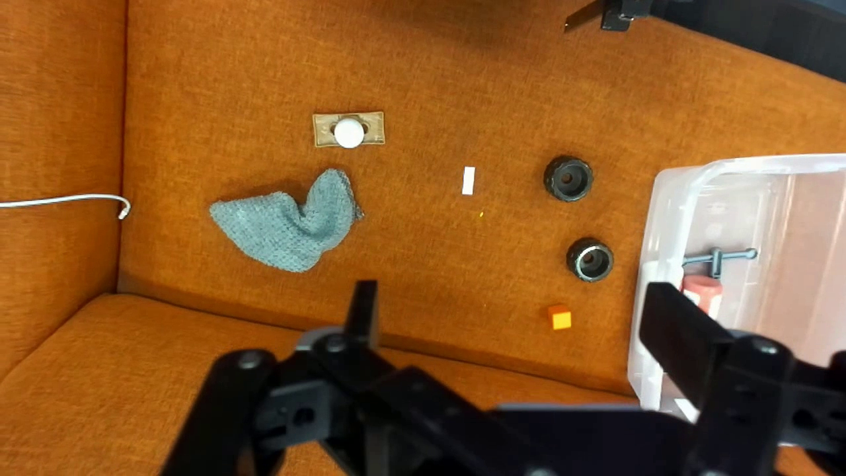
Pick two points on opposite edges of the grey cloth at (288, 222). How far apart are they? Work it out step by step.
Physical size ~ 10.6 cm
Opposite edges: (279, 191), (303, 272)
Apparent size = sqrt((303 - 279)**2 + (272 - 191)**2) = 84 px
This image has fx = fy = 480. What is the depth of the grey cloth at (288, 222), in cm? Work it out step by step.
Distance from the camera = focal length * physical size / apparent size = 480 * 10.6 / 84 = 60.6 cm
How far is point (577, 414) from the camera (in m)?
0.095
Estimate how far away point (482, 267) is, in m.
0.705
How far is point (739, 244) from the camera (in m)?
0.711
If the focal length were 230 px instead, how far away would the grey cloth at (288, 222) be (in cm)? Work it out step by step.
Distance from the camera = focal length * physical size / apparent size = 230 * 10.6 / 84 = 29.0 cm
